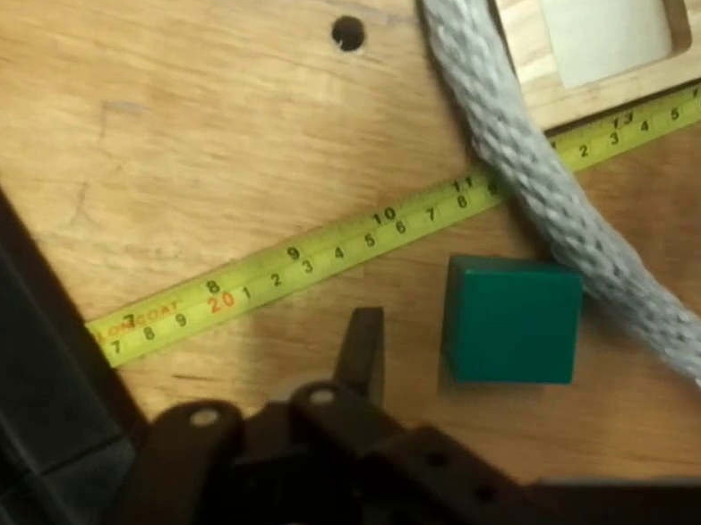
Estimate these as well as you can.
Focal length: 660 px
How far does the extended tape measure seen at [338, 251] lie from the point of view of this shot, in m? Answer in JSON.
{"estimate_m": 0.19}

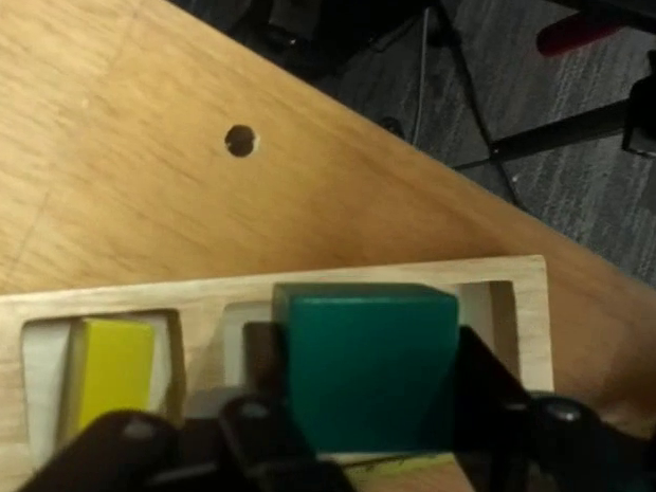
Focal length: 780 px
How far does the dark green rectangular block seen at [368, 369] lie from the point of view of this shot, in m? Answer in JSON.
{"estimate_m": 0.15}

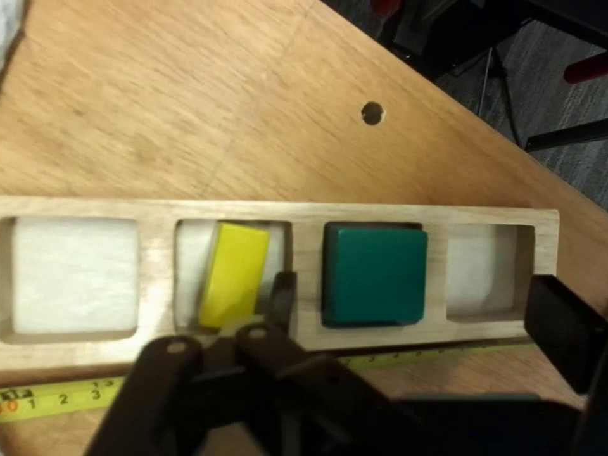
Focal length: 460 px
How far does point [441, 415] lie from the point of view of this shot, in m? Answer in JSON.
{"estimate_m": 0.09}

